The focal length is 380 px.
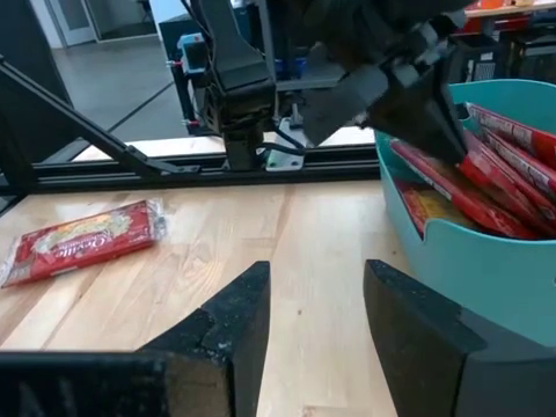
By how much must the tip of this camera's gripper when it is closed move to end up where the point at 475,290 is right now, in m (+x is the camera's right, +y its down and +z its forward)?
(0.117, 0.034, 0.132)

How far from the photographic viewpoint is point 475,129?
0.39 m

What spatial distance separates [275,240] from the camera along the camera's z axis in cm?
41.4

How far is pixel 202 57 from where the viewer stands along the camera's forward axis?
2.44 m

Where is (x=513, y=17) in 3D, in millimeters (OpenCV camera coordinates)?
(1509, -1219, 2363)

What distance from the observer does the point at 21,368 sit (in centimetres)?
3.5

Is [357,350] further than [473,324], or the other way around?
[357,350]

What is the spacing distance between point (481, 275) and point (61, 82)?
365.0 cm

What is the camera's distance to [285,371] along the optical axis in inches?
11.04

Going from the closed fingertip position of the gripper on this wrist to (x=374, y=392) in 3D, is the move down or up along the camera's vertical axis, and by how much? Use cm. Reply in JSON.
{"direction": "down", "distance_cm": 10.9}

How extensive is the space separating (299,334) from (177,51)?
255.9 centimetres

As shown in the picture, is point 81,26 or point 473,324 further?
point 81,26

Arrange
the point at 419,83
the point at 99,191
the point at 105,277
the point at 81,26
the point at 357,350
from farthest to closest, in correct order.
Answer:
the point at 81,26 → the point at 99,191 → the point at 105,277 → the point at 357,350 → the point at 419,83

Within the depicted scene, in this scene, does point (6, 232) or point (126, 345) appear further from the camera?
point (6, 232)

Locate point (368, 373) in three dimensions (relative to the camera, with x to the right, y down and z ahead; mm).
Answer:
(66, 120, 270)

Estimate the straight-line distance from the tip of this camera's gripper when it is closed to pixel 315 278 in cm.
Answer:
25.3

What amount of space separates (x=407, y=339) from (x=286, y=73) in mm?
2850

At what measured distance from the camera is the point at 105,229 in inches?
17.83

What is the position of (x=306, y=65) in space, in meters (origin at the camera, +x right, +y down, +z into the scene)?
(0.216, -1.084, 2.831)

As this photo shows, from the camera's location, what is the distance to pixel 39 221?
0.52 meters

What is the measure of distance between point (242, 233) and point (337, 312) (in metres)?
0.16

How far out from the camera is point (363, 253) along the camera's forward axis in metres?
0.38

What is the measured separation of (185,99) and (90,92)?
193.8 centimetres

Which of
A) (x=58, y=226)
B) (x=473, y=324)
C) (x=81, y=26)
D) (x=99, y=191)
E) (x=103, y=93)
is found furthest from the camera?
(x=81, y=26)

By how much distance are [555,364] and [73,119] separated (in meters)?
0.57

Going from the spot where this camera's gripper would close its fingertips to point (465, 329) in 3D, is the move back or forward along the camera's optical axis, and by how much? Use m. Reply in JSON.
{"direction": "back", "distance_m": 0.045}

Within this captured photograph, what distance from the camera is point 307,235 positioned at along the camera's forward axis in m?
0.41
